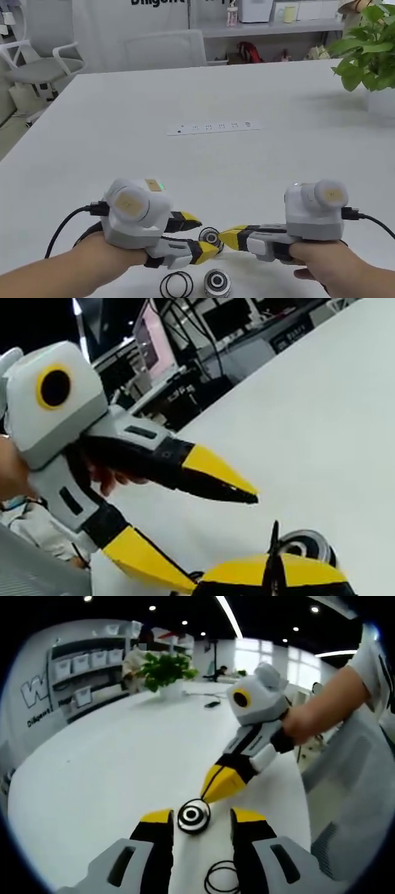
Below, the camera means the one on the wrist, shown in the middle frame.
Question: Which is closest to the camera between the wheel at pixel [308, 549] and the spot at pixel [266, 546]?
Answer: wheel at pixel [308, 549]

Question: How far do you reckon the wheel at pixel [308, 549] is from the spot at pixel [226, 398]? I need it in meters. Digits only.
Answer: 0.561

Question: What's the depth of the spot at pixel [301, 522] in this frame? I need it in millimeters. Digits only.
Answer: 185

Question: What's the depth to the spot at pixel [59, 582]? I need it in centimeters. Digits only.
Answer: 30.6

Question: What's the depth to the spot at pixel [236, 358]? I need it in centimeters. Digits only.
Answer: 225.4

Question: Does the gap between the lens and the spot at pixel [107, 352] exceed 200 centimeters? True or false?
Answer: true

